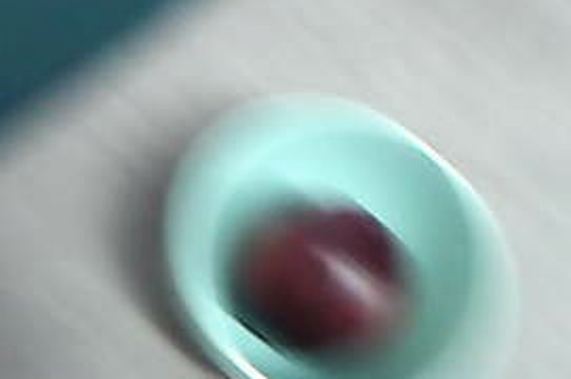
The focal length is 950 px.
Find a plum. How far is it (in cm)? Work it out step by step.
Position in the image: (321, 268)
Endpoints: (237, 277), (403, 277)
Size in the image = 403 - 237 = 166 px
Physical size: about 6.2 cm
Depth = focal length * physical size / size in the image = 950 * 6.2 / 166 = 35.5 cm
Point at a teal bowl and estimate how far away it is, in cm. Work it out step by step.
Position in the image: (279, 152)
Endpoints: (175, 178), (506, 354)
Size in the image = sqrt((506 - 175)^2 + (354 - 178)^2) = 375 px
Physical size: about 15.9 cm
Depth = focal length * physical size / size in the image = 950 * 15.9 / 375 = 40.3 cm
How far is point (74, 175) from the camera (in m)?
0.38
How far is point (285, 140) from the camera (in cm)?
37.7
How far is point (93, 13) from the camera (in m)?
0.41
